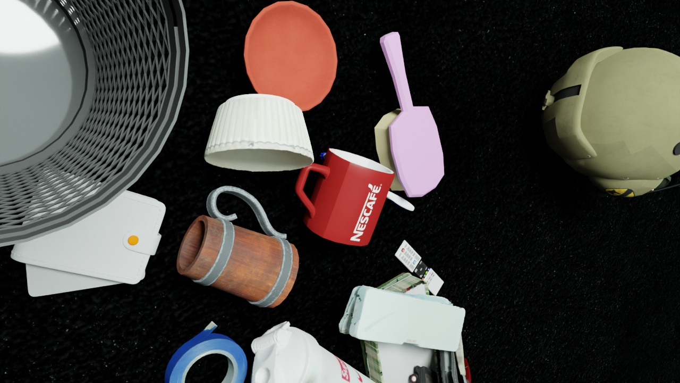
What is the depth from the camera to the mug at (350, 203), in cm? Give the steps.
Edges: (296, 180), (381, 211)
True size across the line of sight ≈ 11.1 cm
Size in the image = √((381 - 296)² + (211 - 180)²) = 90 px
Focal length ≈ 490 px
Distance from the camera = focal length · true size / size in the image = 490 · 11.1 / 90 = 60.4 cm
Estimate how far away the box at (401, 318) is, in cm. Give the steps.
Edges: (345, 309), (463, 326)
True size across the line of sight ≈ 16.4 cm
Size in the image = √((463 - 345)² + (326 - 309)²) = 119 px
Distance from the camera = focal length · true size / size in the image = 490 · 16.4 / 119 = 67.5 cm
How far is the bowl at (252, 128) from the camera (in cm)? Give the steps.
Edges: (204, 156), (313, 156)
True size across the line of sight ≈ 11.8 cm
Size in the image = 313 - 204 = 109 px
Distance from the camera = focal length · true size / size in the image = 490 · 11.8 / 109 = 53.0 cm
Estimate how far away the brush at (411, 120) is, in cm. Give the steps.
Edges: (389, 32), (425, 195)
True size across the line of sight ≈ 23.2 cm
Size in the image = √((425 - 389)² + (195 - 32)²) = 167 px
Distance from the camera = focal length · true size / size in the image = 490 · 23.2 / 167 = 68.1 cm
